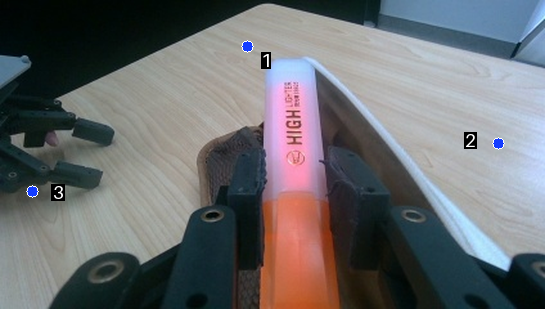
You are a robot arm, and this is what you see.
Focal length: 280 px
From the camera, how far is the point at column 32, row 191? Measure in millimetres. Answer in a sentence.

That's 302 mm.

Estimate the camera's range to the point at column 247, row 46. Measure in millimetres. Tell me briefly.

Around 472 mm.

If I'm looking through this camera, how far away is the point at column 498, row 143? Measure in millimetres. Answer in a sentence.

That's 257 mm.

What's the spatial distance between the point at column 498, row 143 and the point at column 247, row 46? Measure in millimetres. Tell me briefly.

~372 mm

